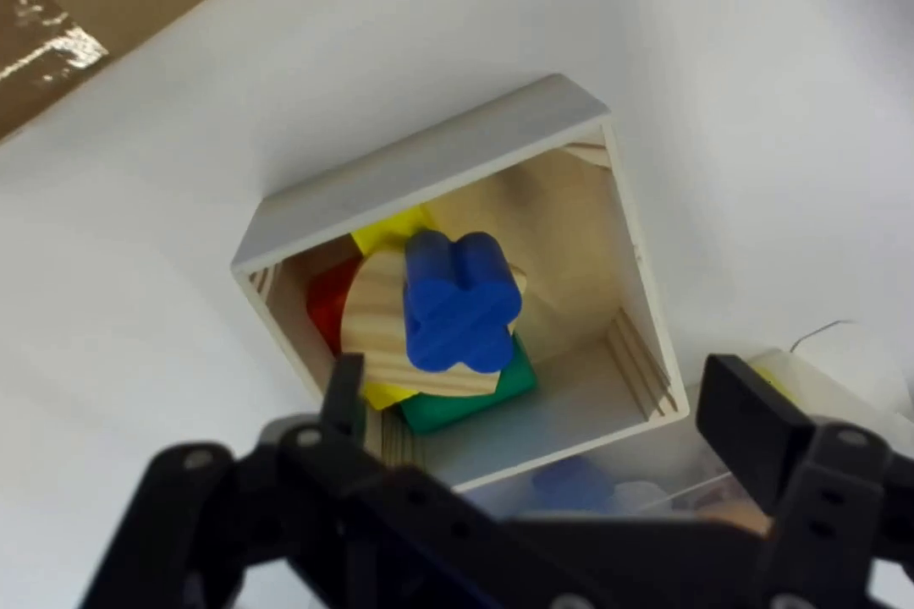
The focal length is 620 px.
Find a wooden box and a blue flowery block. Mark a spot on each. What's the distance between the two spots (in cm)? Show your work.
Wooden box: at (418, 174), depth ≈ 21.2 cm
Blue flowery block: at (465, 321), depth ≈ 20.5 cm
Gap across the image ≈ 5.2 cm
Depth gap = 21.2 - 20.5 = 0.7 cm
Distance = sqrt(gap across the image^2 + depth gap^2) = sqrt(5.2^2 + 0.7^2) = 5.2 cm
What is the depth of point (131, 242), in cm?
26.6
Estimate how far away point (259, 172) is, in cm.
25.3
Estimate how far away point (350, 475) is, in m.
0.100
